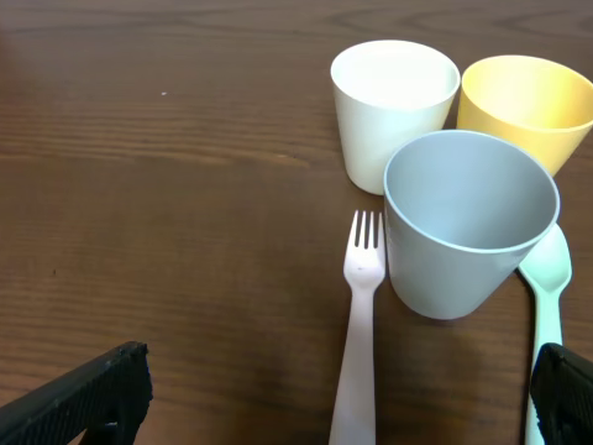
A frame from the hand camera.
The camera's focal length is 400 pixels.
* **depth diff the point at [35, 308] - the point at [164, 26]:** -23.1 centimetres.
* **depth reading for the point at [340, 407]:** 19.4 centimetres.
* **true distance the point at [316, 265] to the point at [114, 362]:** 17.3 centimetres.
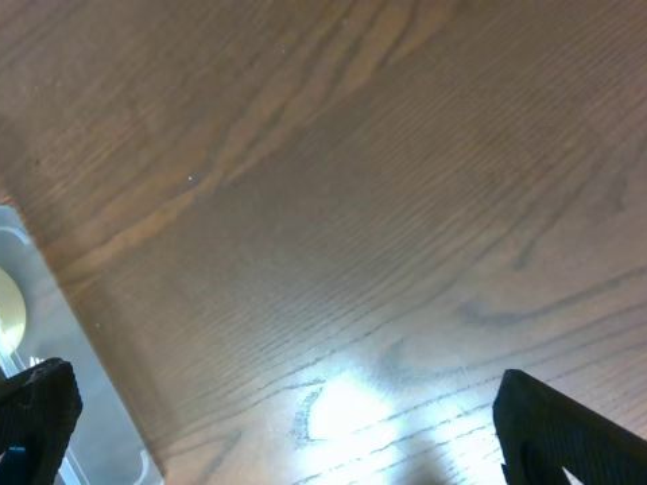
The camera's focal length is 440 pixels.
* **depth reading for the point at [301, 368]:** 36.3 centimetres.
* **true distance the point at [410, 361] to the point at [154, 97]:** 29.5 centimetres.
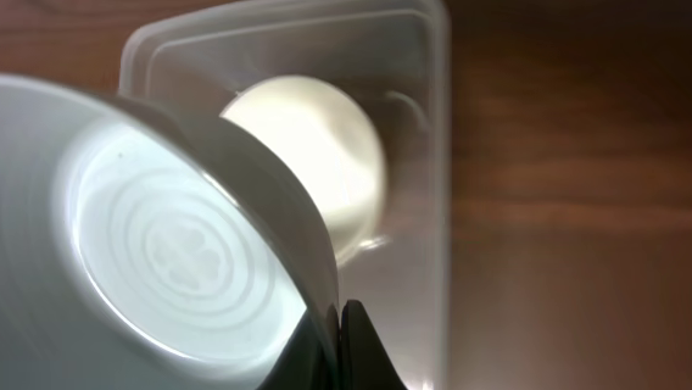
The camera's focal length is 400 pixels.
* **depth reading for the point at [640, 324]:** 22.5 centimetres.
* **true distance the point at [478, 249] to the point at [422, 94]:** 10.7 centimetres.
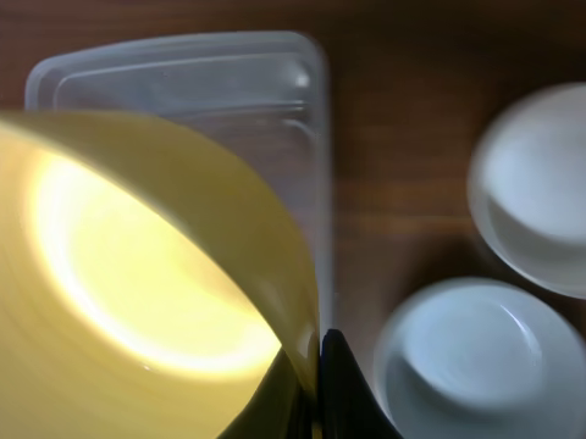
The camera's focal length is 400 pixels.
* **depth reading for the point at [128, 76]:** 25.0 centimetres.
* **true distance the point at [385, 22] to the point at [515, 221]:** 17.0 centimetres.
